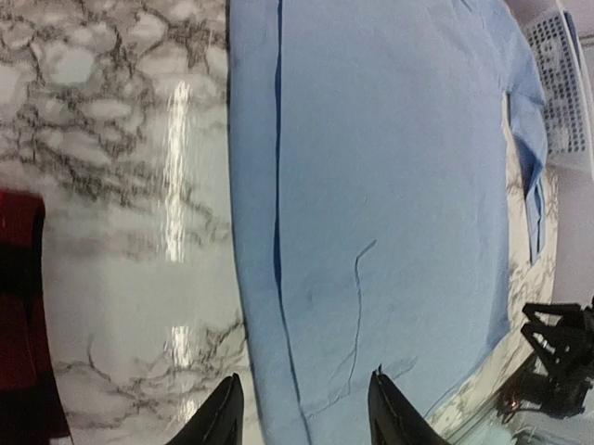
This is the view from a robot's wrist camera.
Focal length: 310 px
the surface at x=48, y=119 camera depth (inches): 4.2
the surface at x=251, y=355 depth estimate (inches): 6.7
camera-nearest of the surface at x=314, y=278 and the surface at x=411, y=372: surface at x=314, y=278
estimated 3D distance, the surface at x=374, y=316 to the surface at x=48, y=119 (inches): 9.2
